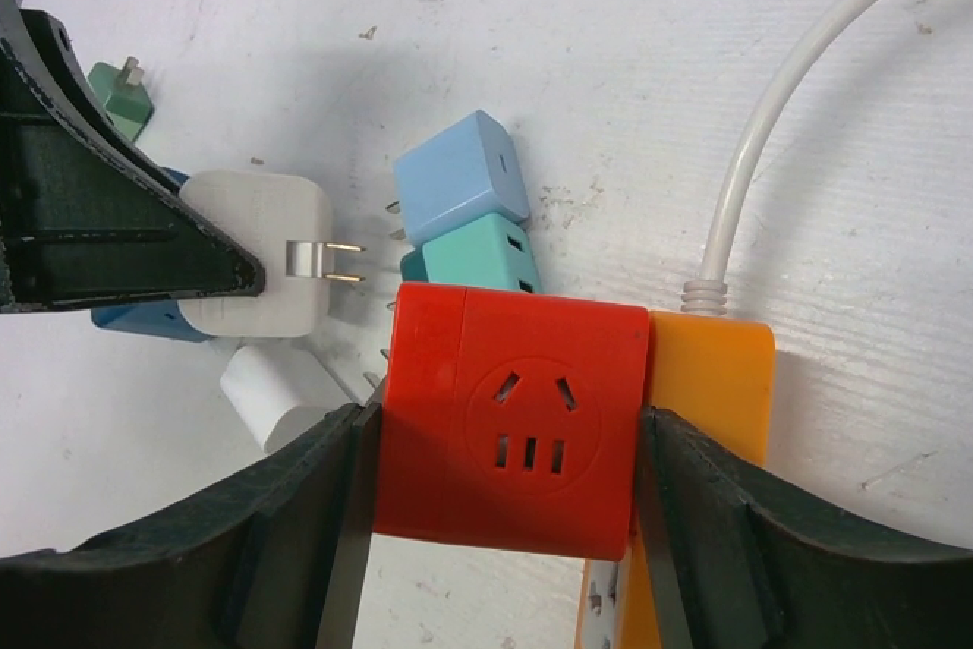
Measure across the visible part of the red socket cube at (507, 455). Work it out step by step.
Physical size ≈ 5.6 cm
Edges: (496, 548), (527, 293)
Apparent size = √((527 - 496)² + (548 - 293)²) = 257 px
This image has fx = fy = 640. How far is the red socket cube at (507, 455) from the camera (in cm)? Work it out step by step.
Depth = focal length × physical size / apparent size = 640 × 5.6 / 257 = 13.9 cm
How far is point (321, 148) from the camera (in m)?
0.318
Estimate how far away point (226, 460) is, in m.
0.321
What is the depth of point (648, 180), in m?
0.225
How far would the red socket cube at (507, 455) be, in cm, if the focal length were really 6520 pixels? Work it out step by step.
Depth = focal length × physical size / apparent size = 6520 × 5.6 / 257 = 142.1 cm
